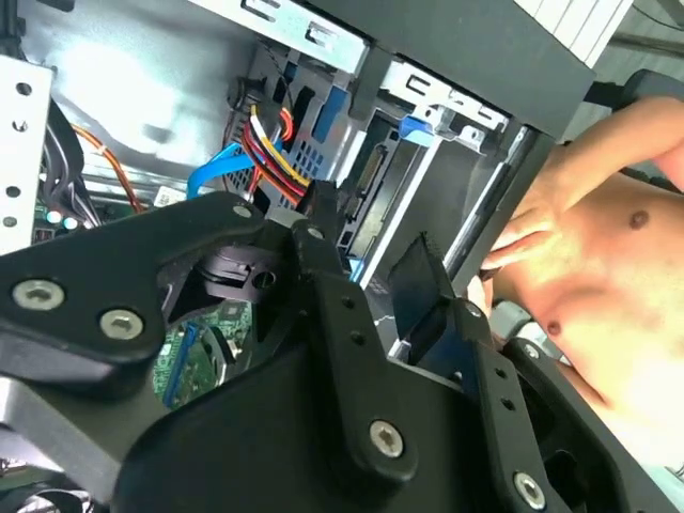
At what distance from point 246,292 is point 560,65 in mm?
179

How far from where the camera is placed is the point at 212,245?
3.67 inches

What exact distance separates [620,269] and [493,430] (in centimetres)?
68.4

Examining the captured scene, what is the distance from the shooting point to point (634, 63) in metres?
1.21

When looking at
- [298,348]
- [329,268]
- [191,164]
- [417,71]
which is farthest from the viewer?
[191,164]

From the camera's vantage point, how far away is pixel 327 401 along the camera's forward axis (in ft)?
0.22

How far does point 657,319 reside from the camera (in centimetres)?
59.7

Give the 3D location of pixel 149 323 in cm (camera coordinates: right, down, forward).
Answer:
(-3.0, 1.1, 6.6)

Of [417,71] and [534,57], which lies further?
[534,57]

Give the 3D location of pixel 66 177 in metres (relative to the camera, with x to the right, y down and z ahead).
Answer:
(-0.108, -0.030, 0.166)

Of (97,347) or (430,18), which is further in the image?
(430,18)

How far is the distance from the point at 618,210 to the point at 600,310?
0.16m

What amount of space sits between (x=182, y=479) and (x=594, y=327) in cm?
72.6

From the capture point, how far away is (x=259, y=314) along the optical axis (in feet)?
0.36

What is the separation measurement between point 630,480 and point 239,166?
0.606ft

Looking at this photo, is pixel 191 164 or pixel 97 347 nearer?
pixel 97 347

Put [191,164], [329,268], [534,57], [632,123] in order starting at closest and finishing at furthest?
[329,268] → [534,57] → [191,164] → [632,123]

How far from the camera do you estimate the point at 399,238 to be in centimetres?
28.8

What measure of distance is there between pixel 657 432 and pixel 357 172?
712mm

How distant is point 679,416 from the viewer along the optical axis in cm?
61.4

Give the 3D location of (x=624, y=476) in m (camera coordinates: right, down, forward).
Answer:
(0.056, 0.043, 0.082)

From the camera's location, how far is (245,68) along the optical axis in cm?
29.0

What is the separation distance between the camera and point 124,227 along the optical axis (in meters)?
0.08
